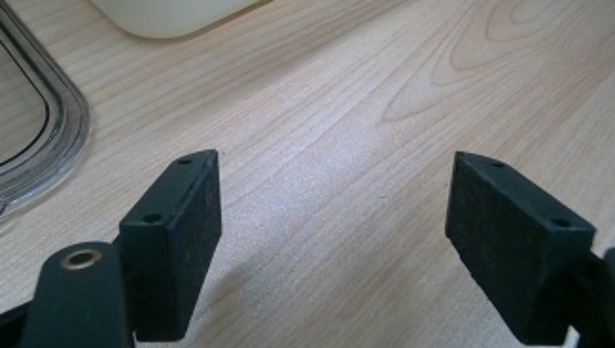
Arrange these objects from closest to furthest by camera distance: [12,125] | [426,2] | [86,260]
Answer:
[86,260], [12,125], [426,2]

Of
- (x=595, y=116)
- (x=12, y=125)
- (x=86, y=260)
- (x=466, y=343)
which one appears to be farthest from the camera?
(x=595, y=116)

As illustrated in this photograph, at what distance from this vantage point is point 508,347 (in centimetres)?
11.1

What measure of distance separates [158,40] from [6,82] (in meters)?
0.058

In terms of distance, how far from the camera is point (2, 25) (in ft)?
0.530

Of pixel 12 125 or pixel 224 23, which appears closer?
pixel 12 125

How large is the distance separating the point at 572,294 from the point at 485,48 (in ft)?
0.462

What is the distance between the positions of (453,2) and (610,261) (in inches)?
6.73

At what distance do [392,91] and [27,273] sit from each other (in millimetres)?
135

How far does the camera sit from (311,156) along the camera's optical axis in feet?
0.464

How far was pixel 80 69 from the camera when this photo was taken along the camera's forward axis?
6.14 inches

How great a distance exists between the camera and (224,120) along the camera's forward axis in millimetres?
147

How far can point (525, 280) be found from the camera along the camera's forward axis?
73mm

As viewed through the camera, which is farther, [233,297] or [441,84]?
[441,84]

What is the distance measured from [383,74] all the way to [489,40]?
5.8cm

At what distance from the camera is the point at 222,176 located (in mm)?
134

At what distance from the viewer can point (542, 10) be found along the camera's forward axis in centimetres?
20.3

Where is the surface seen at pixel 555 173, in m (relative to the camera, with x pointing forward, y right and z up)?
(0.145, 0.086, 0.000)

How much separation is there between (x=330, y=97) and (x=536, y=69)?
9.3cm

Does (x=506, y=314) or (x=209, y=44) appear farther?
(x=209, y=44)

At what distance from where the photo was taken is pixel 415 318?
0.370 ft

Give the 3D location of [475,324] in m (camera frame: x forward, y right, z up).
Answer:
(0.113, 0.045, -0.040)

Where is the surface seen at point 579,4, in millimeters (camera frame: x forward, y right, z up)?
(209, 139, 87)
